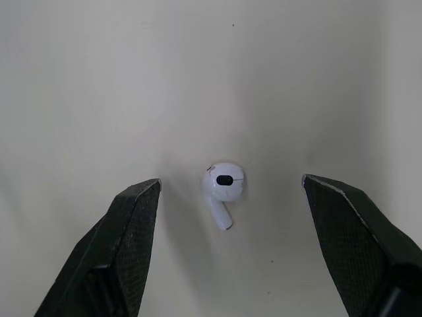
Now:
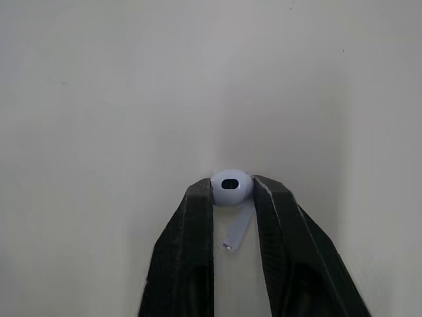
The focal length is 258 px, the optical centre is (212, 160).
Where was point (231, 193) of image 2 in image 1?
moved
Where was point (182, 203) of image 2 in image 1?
on the gripper
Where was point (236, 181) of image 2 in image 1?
moved
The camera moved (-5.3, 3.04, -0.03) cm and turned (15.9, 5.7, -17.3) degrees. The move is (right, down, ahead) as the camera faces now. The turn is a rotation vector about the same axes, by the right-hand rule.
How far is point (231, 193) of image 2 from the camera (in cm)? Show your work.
Match in image 1: it moved, so can't triangulate
Depth ~ 9.0 cm
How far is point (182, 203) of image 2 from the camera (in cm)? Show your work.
Match in image 1: it moves with the camera, so can't triangulate
Depth ~ 7.9 cm
